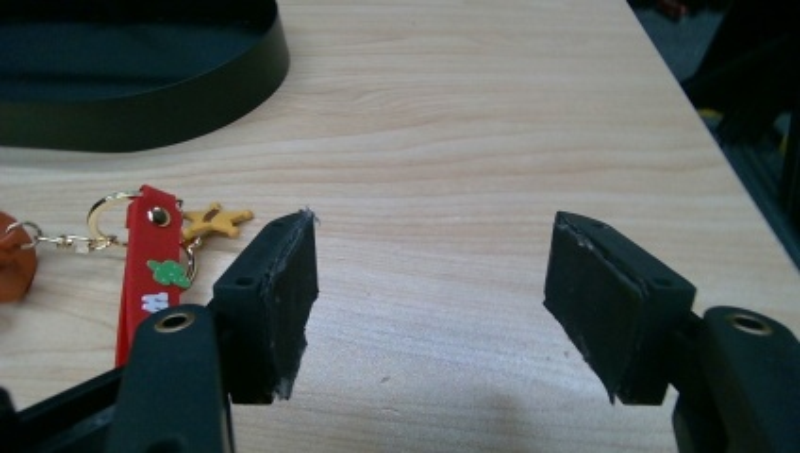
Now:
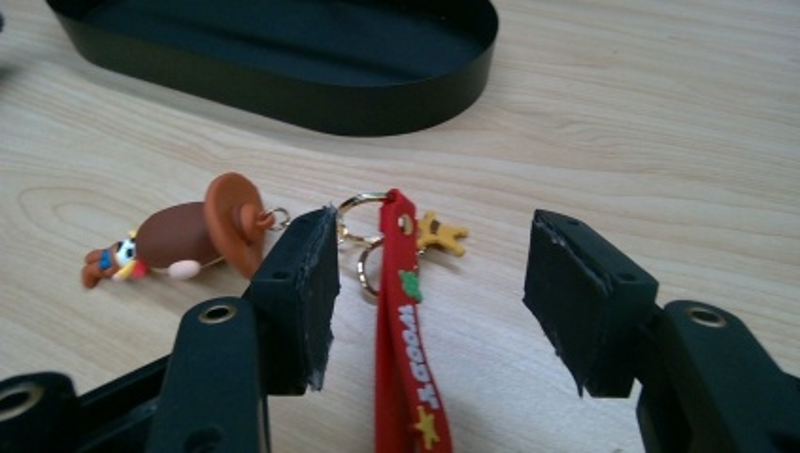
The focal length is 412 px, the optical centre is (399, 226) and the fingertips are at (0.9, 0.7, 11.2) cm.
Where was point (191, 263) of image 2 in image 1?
out of view
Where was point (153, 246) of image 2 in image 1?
out of view
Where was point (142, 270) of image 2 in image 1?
out of view
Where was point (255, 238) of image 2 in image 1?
[7, 261]
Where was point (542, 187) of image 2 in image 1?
[332, 156]
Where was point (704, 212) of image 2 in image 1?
[482, 145]
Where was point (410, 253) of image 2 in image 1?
[167, 243]
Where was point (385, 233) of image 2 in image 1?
[130, 228]
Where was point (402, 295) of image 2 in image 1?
[153, 284]
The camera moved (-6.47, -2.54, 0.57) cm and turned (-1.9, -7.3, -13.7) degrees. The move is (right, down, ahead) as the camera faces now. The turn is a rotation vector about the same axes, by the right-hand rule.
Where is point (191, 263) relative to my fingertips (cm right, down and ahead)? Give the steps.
In image 1: out of view, so can't triangulate
Estimated depth: about 14.2 cm
Right of the camera = (x - centre x) * depth / focal length = (191 - 399) * 14.2 / 412 = -7.2 cm
Down from the camera = (y - centre y) * depth / focal length = (263 - 226) * 14.2 / 412 = 1.3 cm
Offset = (right, down, depth) - fingertips = (-7.2, 1.3, 14.2) - (0.9, 0.7, 11.2) = (-8.1, 0.6, 3.0) cm
Between the fingers? no
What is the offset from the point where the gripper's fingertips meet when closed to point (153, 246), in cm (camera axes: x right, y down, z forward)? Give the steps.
In image 1: out of view, so can't triangulate
Estimated depth: about 14.3 cm
Right of the camera = (x - centre x) * depth / focal length = (153 - 399) * 14.3 / 412 = -8.5 cm
Down from the camera = (y - centre y) * depth / focal length = (246 - 226) * 14.3 / 412 = 0.7 cm
Offset = (right, down, depth) - fingertips = (-8.5, 0.7, 14.3) - (0.9, 0.7, 11.2) = (-9.4, 0.0, 3.1) cm
Between the fingers? no
